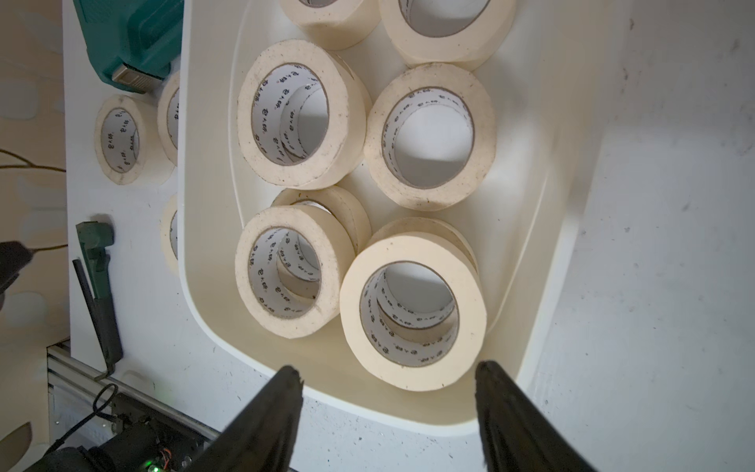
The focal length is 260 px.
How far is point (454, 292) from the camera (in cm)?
19.7
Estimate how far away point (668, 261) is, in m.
0.22
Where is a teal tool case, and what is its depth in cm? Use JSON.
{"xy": [132, 32], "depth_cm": 31.9}
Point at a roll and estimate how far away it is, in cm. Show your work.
Location: (436, 84)
Edges: (368, 128), (496, 146)
Apparent size = sqrt((496 - 368)^2 + (146 - 128)^2) = 129 px
Real size: about 11.2 cm
Depth = focal length * real size / apparent size = 260 * 11.2 / 129 = 22.6 cm
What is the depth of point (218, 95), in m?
0.28
